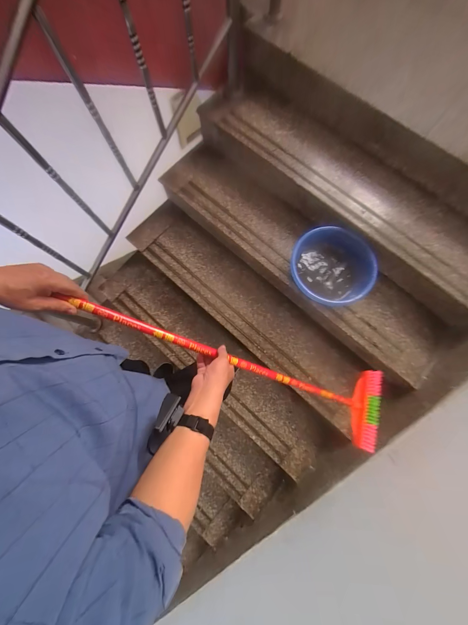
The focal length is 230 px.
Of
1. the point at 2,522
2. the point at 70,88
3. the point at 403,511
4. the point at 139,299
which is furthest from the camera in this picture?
the point at 139,299

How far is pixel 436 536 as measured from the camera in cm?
68.4

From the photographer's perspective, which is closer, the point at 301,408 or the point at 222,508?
the point at 301,408

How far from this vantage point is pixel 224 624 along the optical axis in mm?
653

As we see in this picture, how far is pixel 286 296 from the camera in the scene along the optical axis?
1.065m

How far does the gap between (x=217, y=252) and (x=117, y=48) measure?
707mm

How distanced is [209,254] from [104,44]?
0.728 metres

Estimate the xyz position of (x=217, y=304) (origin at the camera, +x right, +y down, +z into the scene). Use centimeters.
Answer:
(-8.1, -3.7, 108.2)

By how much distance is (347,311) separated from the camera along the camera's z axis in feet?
3.016

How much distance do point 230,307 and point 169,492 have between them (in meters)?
0.819

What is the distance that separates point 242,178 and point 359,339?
2.703ft

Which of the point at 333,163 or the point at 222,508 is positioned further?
the point at 222,508

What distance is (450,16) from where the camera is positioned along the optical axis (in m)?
0.846

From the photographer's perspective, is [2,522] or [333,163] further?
[333,163]

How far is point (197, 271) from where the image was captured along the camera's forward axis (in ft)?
3.673

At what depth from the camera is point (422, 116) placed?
0.779 meters

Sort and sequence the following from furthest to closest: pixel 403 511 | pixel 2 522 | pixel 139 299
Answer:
pixel 139 299 → pixel 403 511 → pixel 2 522

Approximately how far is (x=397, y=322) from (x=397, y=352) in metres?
0.119

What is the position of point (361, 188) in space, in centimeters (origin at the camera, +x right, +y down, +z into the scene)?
(49.2, -47.9, 88.2)

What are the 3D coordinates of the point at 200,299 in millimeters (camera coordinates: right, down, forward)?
(-161, -63, 1085)

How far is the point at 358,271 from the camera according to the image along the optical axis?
0.895m

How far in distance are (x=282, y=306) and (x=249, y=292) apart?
0.555 feet

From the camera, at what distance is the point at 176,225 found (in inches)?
45.21
